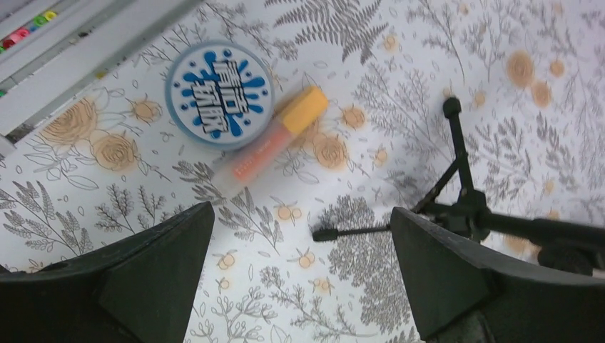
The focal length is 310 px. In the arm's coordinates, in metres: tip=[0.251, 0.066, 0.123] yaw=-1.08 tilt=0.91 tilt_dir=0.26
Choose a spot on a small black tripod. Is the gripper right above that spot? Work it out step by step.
Small black tripod: at (464, 207)
Spot straight below the gripper: (262, 197)
Error right in the image ≈ 0.145 m
Error up in the image ≈ -0.006 m
Image right, in the arm's axes = (cos(yaw), sin(yaw)) = (cos(-1.08), sin(-1.08)) = (0.471, -0.882)
Image up, in the arm's axes = (-sin(yaw), cos(yaw)) = (0.882, 0.471)
Move = error right · image right + error up · image up = 0.145 · (0.471, -0.882) + (-0.006) · (0.882, 0.471) = (0.063, -0.131) m
Goal = tip + move = (0.251, 0.066) + (0.063, -0.131) = (0.314, -0.065) m
Distance to move = √(0.063² + (-0.131)²) = 0.145 m
Lined up (within 0.02 m)? 0.145 ≥ 0.02, so no
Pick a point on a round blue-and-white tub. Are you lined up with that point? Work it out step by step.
Round blue-and-white tub: at (219, 95)
Spot straight below the gripper: (262, 197)
Error right in the image ≈ -0.037 m
Error up in the image ≈ 0.065 m
Image right, in the arm's axes = (cos(yaw), sin(yaw)) = (cos(-1.08), sin(-1.08)) = (0.471, -0.882)
Image up, in the arm's axes = (-sin(yaw), cos(yaw)) = (0.882, 0.471)
Move = error right · image right + error up · image up = -0.037 · (0.471, -0.882) + 0.065 · (0.882, 0.471) = (0.040, 0.063) m
Goal = tip + move = (0.251, 0.066) + (0.040, 0.063) = (0.291, 0.129) m
Distance to move = √(0.040² + 0.063²) = 0.075 m
Lined up (within 0.02 m)? 0.075 ≥ 0.02, so no
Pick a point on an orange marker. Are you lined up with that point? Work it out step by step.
Orange marker: at (275, 138)
Spot straight below the gripper: (262, 197)
Error right in the image ≈ 0.008 m
Error up in the image ≈ 0.047 m
Image right, in the arm's axes = (cos(yaw), sin(yaw)) = (cos(-1.08), sin(-1.08)) = (0.471, -0.882)
Image up, in the arm's axes = (-sin(yaw), cos(yaw)) = (0.882, 0.471)
Move = error right · image right + error up · image up = 0.008 · (0.471, -0.882) + 0.047 · (0.882, 0.471) = (0.045, 0.015) m
Goal = tip + move = (0.251, 0.066) + (0.045, 0.015) = (0.296, 0.081) m
Distance to move = √(0.045² + 0.015²) = 0.047 m
Lined up (within 0.02 m)? 0.047 ≥ 0.02, so no
